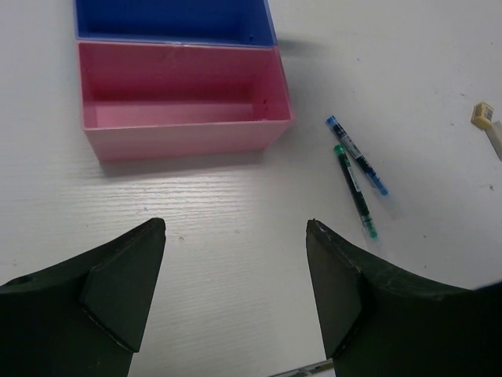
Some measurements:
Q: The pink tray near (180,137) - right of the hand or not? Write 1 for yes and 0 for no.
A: 0
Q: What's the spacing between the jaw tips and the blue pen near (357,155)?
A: 25.7 centimetres
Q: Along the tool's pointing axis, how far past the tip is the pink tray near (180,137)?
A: 11.7 centimetres
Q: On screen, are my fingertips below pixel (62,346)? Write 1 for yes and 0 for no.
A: 0
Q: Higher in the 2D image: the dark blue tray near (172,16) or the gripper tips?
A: the dark blue tray near (172,16)
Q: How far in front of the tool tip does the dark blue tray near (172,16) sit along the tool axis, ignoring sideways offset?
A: 25.6 centimetres
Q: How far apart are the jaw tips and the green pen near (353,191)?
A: 23.7 centimetres
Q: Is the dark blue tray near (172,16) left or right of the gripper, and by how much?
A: 7.1 centimetres left
